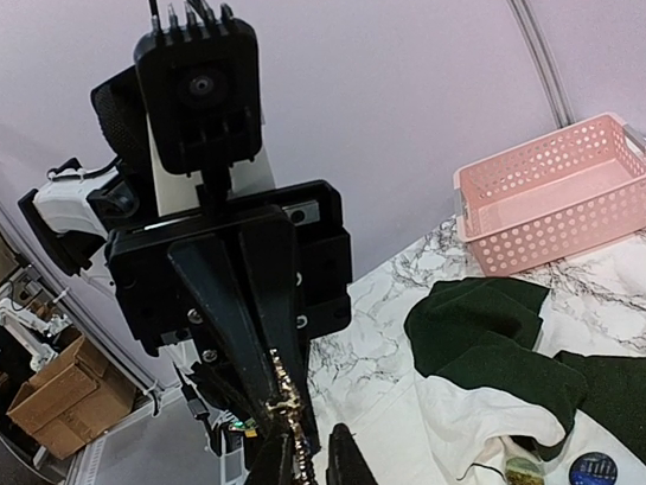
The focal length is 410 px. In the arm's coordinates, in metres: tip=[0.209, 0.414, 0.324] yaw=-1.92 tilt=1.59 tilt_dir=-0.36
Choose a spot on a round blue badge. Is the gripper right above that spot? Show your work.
Round blue badge: pixel (593, 473)
Spot straight below the gripper: (307, 440)
Gap right in the image ≈ 0.099 m
Gap up in the image ≈ 0.067 m (measured parallel to the ground, though from here the point appears below the landing spot)
Image right, in the arm's axes = (cos(yaw), sin(yaw)) = (cos(-1.92), sin(-1.92)) = (-0.342, -0.940)
Image up, in the arm's axes = (-sin(yaw), cos(yaw)) = (0.940, -0.342)
Move = gap right * image right + gap up * image up = 0.099 * (-0.342, -0.940) + 0.067 * (0.940, -0.342) = (0.029, -0.116) m
New position = tip + move = (0.209, 0.414) + (0.029, -0.116) = (0.238, 0.298) m
Distance to move = sqrt(0.029^2 + (-0.116)^2) = 0.120 m
Lined up (within 0.02 m)? 0.120 >= 0.02, so no
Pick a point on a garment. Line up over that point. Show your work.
Garment: pixel (487, 393)
Spot straight below the gripper: (307, 440)
Gap right in the image ≈ 0.046 m
Gap up in the image ≈ 0.166 m
Image right, in the arm's axes = (cos(yaw), sin(yaw)) = (cos(-1.92), sin(-1.92)) = (-0.342, -0.940)
Image up, in the arm's axes = (-sin(yaw), cos(yaw)) = (0.940, -0.342)
Move = gap right * image right + gap up * image up = 0.046 * (-0.342, -0.940) + 0.166 * (0.940, -0.342) = (0.140, -0.100) m
New position = tip + move = (0.209, 0.414) + (0.140, -0.100) = (0.349, 0.314) m
Distance to move = sqrt(0.140^2 + (-0.100)^2) = 0.172 m
Lined up before the move (within 0.02 m)? 0.172 >= 0.02, so no
